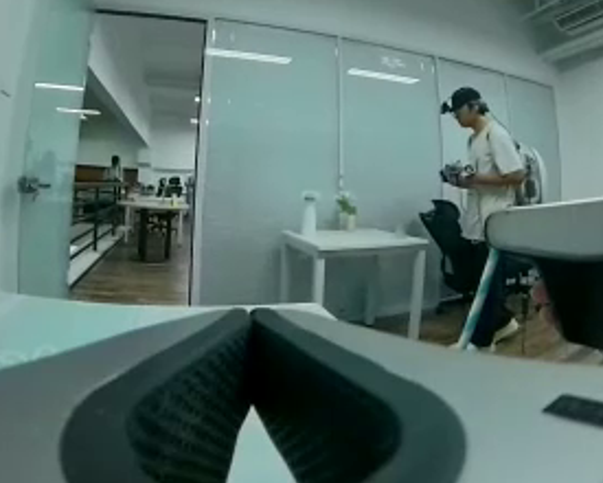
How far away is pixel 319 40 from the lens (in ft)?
7.685

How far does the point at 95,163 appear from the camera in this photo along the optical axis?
11.411 ft

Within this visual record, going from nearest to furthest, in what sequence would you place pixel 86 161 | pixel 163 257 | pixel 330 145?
pixel 330 145, pixel 86 161, pixel 163 257

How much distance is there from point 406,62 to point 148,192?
3.222m

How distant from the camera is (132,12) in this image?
1785 millimetres

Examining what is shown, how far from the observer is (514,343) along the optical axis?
236.8cm

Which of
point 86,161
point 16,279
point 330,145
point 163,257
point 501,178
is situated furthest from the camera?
point 163,257

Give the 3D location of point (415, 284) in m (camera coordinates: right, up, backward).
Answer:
(0.749, -0.298, -2.244)

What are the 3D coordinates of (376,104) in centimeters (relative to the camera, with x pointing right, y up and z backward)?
(65.5, 111.8, -260.9)

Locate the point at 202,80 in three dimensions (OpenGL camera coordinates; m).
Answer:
(-0.695, 1.129, -2.076)

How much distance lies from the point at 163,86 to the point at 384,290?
10.286 feet

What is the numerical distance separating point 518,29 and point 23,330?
5.109 meters

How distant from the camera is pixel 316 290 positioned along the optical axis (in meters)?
1.889

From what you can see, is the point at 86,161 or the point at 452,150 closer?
the point at 452,150

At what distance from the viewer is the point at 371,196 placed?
8.858 ft

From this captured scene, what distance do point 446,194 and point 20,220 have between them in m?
3.168

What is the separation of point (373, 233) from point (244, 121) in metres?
1.244

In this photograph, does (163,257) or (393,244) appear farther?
(163,257)

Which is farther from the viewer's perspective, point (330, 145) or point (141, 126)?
point (141, 126)

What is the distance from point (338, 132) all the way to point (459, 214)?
46.90 inches

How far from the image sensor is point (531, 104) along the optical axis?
3437mm

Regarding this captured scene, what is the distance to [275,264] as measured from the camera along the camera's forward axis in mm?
2483

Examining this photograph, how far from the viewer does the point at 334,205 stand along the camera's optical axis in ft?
8.474
